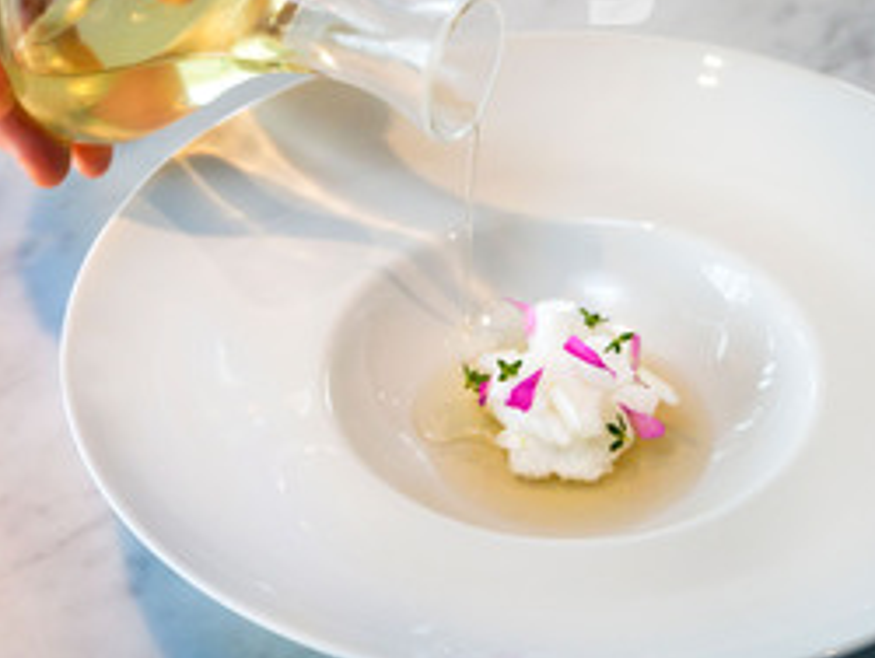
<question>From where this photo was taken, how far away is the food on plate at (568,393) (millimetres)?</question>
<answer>755</answer>
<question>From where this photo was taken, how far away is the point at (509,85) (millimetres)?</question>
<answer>864</answer>
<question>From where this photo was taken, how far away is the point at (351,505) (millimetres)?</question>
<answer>709</answer>
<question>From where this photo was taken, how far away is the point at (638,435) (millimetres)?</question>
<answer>771</answer>
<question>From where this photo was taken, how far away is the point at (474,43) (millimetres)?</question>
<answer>841</answer>
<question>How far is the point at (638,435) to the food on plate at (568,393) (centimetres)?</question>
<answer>2.9</answer>
